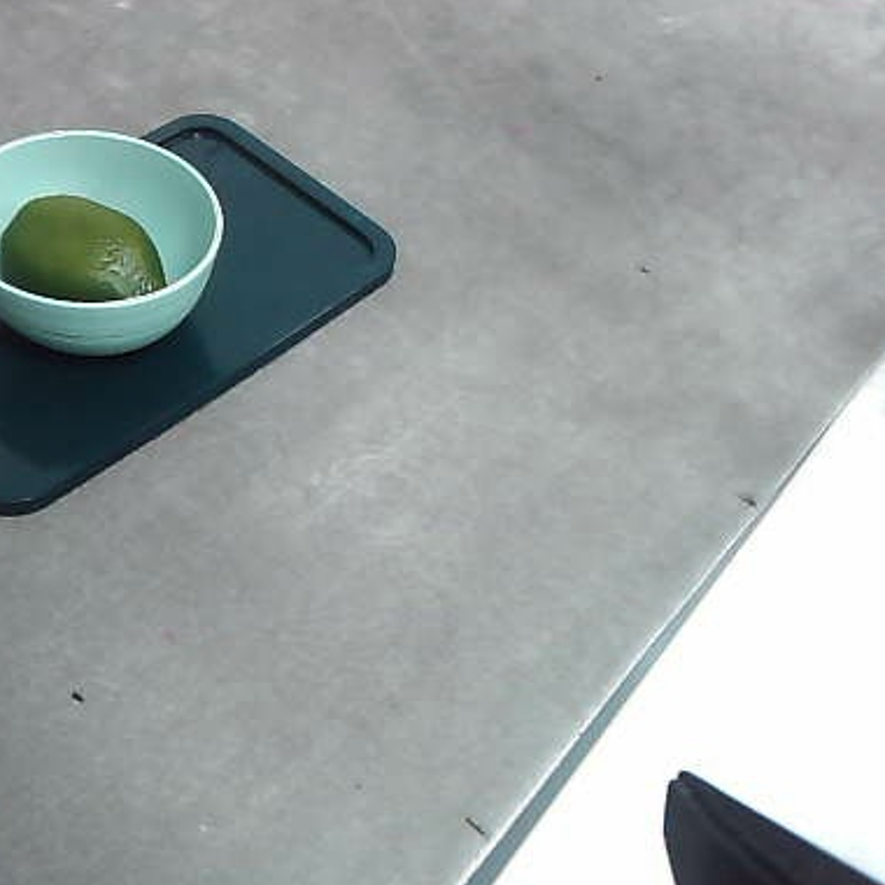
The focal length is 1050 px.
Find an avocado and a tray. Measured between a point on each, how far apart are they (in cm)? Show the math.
Avocado: pixel (68, 248), depth ≈ 47.9 cm
Tray: pixel (17, 422), depth ≈ 47.7 cm
Offset across the image ≈ 8.2 cm
Depth offset = 47.9 - 47.7 = 0.2 cm
Straight-line distance = √(offset across the image² + depth offset²) = √(8.2² + 0.2²) = 8.2 cm
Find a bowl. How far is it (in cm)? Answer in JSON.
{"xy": [126, 173], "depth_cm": 52.2}
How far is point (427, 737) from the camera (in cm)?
41.5
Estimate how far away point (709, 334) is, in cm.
56.8
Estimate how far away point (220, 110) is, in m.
0.631
